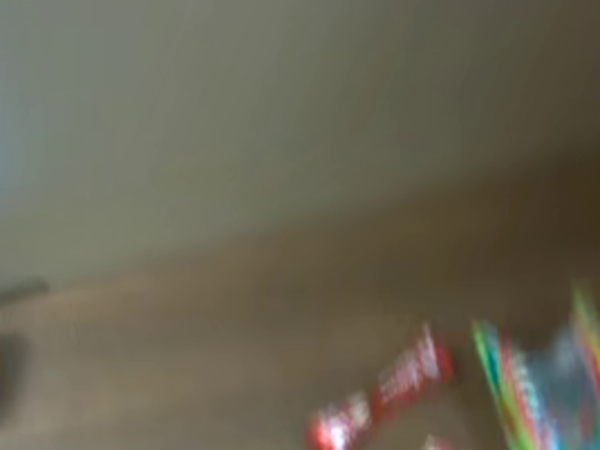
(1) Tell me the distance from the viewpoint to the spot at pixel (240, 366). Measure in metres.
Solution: 0.725 m
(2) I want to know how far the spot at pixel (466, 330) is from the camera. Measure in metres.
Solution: 0.747 m
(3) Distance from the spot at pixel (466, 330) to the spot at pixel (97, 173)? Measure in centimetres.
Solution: 39.0 cm
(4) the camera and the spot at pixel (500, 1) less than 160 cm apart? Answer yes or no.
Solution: Yes
